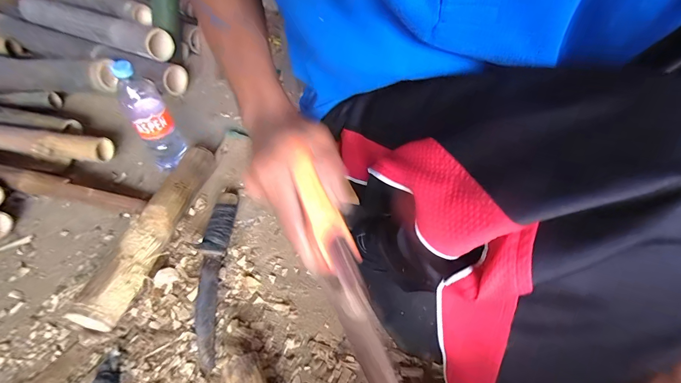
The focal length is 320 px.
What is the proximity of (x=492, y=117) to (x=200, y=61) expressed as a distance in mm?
870

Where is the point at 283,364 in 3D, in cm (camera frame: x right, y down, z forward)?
(-7.8, 24.0, 44.7)

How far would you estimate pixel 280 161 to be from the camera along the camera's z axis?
0.28 metres

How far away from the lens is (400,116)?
27.9 centimetres

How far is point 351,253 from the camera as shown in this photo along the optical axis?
0.27 metres

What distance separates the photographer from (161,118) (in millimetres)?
586

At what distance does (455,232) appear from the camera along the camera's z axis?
182 millimetres

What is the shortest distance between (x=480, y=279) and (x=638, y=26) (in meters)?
0.16

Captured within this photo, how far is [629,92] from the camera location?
0.481 feet

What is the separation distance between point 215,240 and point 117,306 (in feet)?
0.53

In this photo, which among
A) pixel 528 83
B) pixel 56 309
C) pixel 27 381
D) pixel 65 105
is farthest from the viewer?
pixel 65 105

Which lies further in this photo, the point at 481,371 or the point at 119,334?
the point at 119,334

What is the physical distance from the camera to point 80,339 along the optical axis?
45.7 cm

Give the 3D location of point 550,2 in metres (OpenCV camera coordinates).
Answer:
(0.112, -0.101, 0.172)

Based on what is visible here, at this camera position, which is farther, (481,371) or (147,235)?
(147,235)

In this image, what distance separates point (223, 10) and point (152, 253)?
0.39 meters

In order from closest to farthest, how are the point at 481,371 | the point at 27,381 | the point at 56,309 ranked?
the point at 481,371 → the point at 27,381 → the point at 56,309

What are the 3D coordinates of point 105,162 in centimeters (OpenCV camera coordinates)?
(-48.8, -6.0, 67.1)

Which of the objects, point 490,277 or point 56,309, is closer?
point 490,277

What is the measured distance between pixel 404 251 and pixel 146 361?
15.61 inches

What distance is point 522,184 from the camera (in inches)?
6.38

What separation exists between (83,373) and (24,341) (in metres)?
0.12

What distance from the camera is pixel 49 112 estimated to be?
774 mm
